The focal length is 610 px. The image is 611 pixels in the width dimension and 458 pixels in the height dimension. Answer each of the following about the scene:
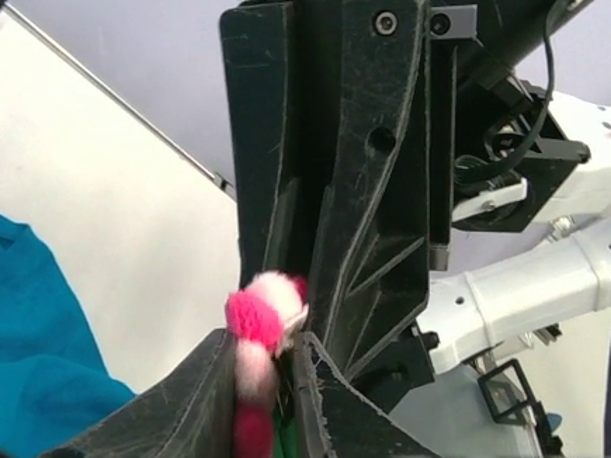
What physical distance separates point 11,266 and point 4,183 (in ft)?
0.266

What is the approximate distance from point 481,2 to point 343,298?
0.149m

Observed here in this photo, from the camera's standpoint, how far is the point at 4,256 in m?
0.401

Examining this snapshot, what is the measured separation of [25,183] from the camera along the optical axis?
0.466 m

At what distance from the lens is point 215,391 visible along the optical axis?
0.332ft

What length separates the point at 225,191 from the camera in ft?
2.309

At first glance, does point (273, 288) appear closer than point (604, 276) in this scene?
Yes

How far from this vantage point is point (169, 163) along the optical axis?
63.6 centimetres

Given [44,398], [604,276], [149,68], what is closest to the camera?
[44,398]

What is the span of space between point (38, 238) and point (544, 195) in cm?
34.5

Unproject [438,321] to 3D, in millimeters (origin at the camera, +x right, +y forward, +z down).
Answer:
(102, 468, 71)

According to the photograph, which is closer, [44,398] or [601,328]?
[44,398]

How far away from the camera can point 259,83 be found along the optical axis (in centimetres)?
18.6

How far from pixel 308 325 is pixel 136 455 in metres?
0.088

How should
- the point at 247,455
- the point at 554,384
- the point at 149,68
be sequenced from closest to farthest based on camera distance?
the point at 247,455 → the point at 149,68 → the point at 554,384

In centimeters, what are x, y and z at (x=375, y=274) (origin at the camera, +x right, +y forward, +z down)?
(2.1, 18.2, 1.4)

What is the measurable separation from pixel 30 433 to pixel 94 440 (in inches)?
12.21

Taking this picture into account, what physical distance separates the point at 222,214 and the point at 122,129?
0.133m

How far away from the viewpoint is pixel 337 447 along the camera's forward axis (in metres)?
0.076

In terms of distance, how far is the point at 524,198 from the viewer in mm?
308

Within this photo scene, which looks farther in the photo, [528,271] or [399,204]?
[528,271]

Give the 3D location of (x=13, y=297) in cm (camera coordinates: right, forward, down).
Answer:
(-19.1, 38.8, 4.5)

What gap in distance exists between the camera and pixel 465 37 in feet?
0.621
